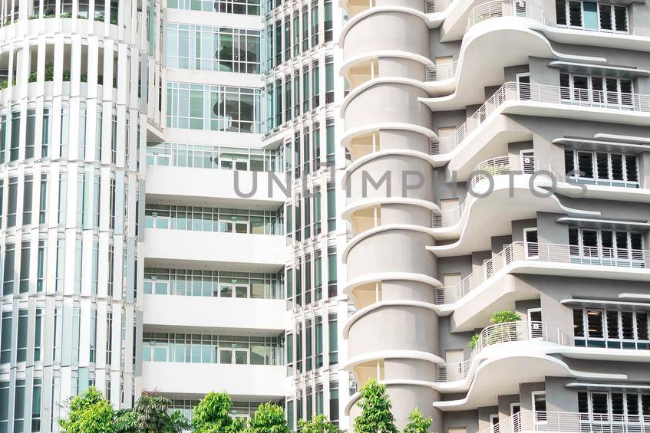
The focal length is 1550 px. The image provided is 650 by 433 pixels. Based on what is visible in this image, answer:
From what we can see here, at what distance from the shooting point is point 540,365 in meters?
79.0

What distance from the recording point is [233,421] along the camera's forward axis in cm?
7956

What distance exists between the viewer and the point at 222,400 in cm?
8045

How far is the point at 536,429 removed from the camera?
3108 inches

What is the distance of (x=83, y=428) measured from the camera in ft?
258

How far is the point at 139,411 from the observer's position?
79.1 m
